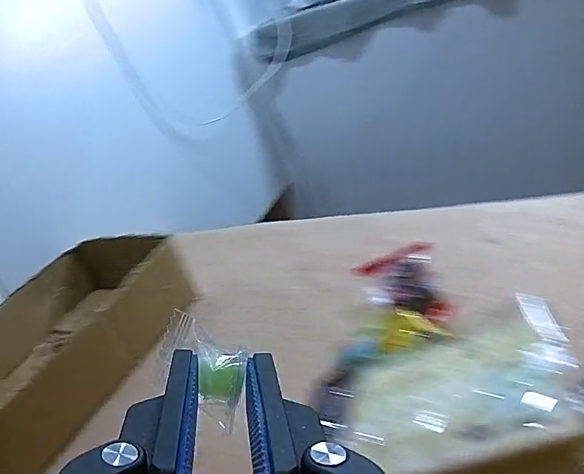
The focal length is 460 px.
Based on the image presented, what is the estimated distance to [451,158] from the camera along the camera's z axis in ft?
2.583

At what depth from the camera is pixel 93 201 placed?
20.88 inches

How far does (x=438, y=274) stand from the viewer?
0.330 m

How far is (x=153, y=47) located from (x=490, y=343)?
2.099 feet

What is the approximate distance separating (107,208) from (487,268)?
450 mm

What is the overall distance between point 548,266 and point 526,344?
145 mm

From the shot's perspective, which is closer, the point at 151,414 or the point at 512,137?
the point at 151,414

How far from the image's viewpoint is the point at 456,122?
2.463ft

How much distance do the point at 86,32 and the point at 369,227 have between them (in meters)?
0.446

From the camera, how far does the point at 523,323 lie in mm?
183

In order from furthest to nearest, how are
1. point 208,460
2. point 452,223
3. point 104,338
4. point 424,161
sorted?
point 424,161, point 452,223, point 104,338, point 208,460

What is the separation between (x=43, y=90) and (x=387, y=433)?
512mm

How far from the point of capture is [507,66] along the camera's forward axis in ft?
2.174

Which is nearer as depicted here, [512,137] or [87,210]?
[87,210]

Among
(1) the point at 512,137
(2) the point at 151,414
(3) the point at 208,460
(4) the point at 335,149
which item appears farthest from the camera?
(4) the point at 335,149

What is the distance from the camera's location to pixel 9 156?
426 mm

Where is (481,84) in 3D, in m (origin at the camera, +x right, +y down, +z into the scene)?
(0.328, -0.254, 0.697)

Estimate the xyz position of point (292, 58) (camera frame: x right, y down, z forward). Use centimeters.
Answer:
(0.9, -33.1, 80.9)

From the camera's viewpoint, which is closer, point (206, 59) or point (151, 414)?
point (151, 414)

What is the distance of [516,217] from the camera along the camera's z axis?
355mm

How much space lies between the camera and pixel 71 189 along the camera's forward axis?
0.502 m

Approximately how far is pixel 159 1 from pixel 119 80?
0.628ft

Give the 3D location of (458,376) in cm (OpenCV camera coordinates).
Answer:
(7.5, 6.0, 18.6)
